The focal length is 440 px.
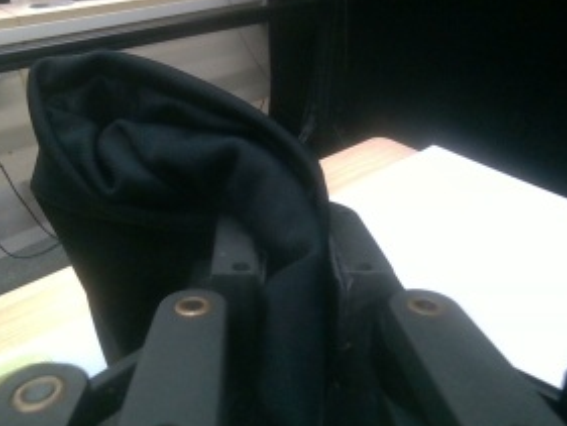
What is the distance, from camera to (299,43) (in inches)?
59.74

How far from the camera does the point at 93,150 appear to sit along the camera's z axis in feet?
0.378

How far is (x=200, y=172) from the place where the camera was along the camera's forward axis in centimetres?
10.7

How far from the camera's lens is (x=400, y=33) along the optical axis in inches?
48.92

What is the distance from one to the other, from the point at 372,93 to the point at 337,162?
797mm

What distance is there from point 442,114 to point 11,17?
1.189 metres

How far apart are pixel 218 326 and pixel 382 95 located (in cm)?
139.3

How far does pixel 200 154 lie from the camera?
10.6 cm

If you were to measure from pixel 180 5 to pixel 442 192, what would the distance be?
1.177 meters

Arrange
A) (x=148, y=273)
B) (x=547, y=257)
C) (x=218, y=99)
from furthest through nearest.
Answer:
(x=547, y=257) → (x=148, y=273) → (x=218, y=99)

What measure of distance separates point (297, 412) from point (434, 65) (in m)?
1.246

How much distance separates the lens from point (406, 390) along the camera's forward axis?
68 mm

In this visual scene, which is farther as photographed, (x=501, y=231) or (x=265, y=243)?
(x=501, y=231)

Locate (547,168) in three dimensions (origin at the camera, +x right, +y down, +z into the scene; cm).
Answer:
(57.5, -9.8, 101.1)

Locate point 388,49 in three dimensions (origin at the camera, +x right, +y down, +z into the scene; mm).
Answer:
(300, -474, 1296)

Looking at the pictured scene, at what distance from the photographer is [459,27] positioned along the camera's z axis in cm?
109.1

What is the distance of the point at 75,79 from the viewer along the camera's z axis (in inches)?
4.75

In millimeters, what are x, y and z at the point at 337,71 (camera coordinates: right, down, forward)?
(184, -489, 1534)

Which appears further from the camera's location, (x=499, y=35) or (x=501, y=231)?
(x=499, y=35)

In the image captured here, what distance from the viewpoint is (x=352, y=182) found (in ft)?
2.116

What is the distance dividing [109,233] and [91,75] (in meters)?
0.045

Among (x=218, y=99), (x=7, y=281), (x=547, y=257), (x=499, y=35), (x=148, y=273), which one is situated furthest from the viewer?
(x=7, y=281)

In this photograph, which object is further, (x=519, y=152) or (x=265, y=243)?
(x=519, y=152)
